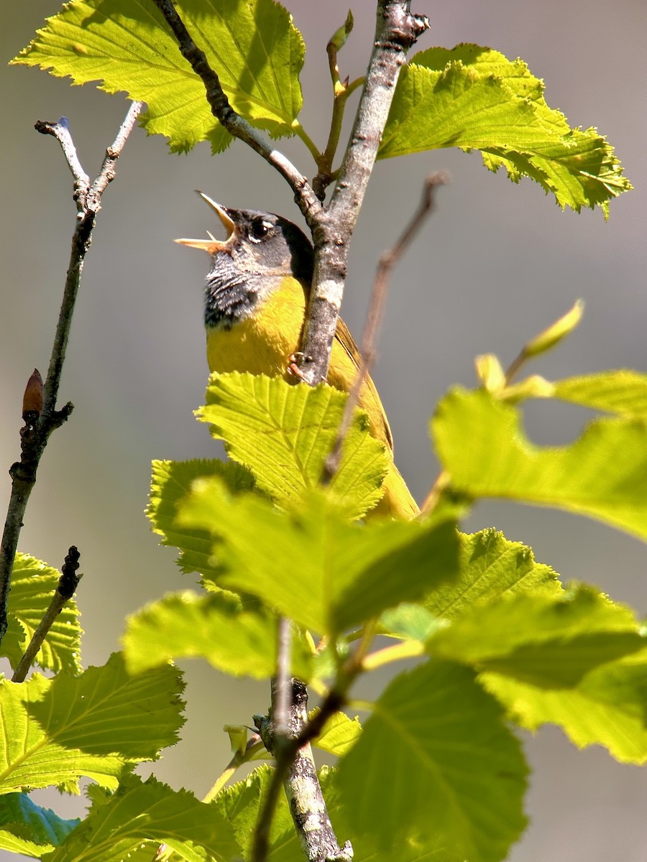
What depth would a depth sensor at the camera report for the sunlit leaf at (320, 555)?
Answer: 35 cm
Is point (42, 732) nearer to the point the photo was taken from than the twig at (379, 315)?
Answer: No
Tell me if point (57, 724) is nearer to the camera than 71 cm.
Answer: Yes
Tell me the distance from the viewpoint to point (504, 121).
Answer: 53 cm
